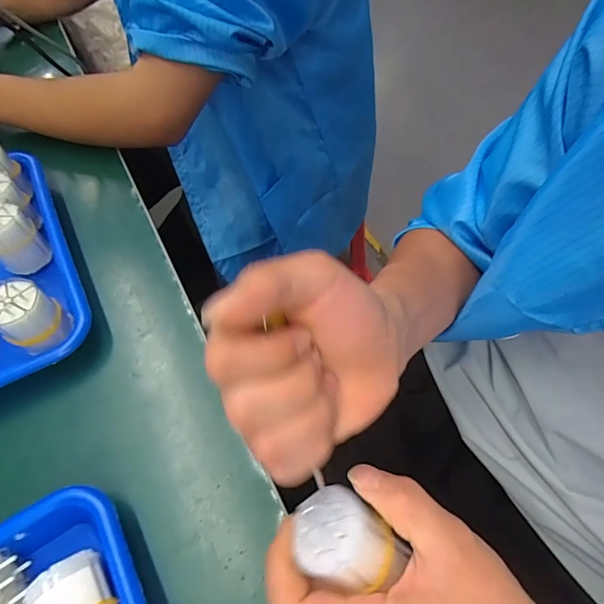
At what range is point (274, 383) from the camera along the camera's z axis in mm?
180

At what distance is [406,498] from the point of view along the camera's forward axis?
0.677ft

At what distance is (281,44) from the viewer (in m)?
0.422

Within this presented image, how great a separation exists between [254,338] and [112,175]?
0.361 meters

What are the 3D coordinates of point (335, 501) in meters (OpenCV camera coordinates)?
(0.017, 0.098, 0.211)

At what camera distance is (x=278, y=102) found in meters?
0.548

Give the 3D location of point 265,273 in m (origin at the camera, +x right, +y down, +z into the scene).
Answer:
(-0.016, -0.013, 0.180)

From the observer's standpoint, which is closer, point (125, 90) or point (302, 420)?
point (302, 420)

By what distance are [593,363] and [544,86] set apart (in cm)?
21.1

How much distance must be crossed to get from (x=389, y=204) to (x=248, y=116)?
3.708ft

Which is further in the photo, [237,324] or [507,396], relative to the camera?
[507,396]

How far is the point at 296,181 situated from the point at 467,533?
1.797 feet

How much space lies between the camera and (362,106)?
0.631 metres

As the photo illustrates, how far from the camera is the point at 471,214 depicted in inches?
12.97

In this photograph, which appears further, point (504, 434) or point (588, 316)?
point (504, 434)

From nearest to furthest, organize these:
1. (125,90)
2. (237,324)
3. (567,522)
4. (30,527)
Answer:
(237,324)
(30,527)
(567,522)
(125,90)

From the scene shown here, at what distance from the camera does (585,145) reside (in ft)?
0.718

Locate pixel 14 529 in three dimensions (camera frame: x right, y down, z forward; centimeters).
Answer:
(-17.5, 13.8, 26.5)

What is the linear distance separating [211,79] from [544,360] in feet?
1.315

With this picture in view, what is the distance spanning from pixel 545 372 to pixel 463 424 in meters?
0.093

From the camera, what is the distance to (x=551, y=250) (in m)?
0.255

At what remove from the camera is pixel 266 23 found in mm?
368

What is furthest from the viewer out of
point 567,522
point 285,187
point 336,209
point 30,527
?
point 336,209
